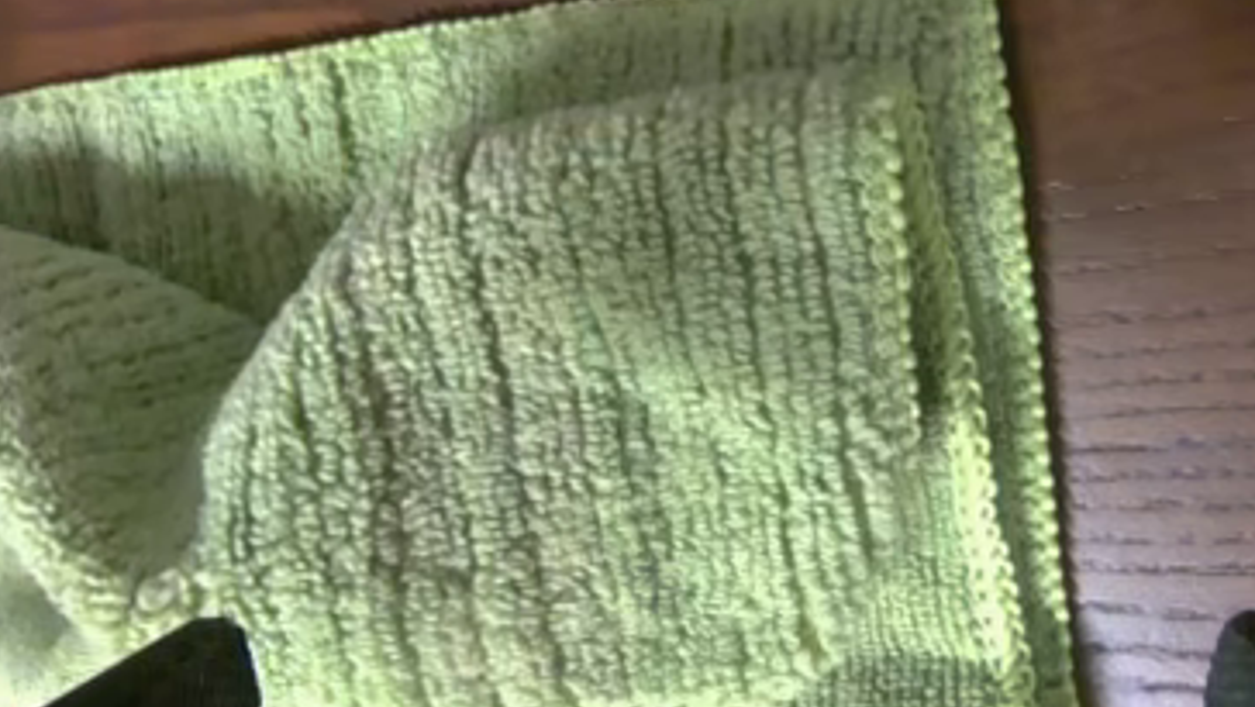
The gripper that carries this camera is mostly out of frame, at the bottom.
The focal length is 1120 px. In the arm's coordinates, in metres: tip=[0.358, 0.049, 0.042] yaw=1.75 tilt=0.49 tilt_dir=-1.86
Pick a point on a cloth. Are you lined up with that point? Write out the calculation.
Cloth: pixel (463, 346)
Spot straight below the gripper: (869, 524)
Error right in the image ≈ -0.051 m
Error up in the image ≈ 0.017 m
Image right, in the arm's axes = (cos(yaw), sin(yaw)) = (cos(1.75), sin(1.75)) = (-0.178, 0.984)
Image up, in the arm's axes = (-sin(yaw), cos(yaw)) = (-0.984, -0.178)
Move = error right · image right + error up · image up = -0.051 · (-0.178, 0.984) + 0.017 · (-0.984, -0.178) = (-0.008, -0.053) m
New position = tip + move = (0.358, 0.049) + (-0.008, -0.053) = (0.350, -0.004) m
Length of the move = √((-0.008)² + (-0.053)²) = 0.054 m
Lined up (within 0.02 m)? 0.054 ≥ 0.02, so no
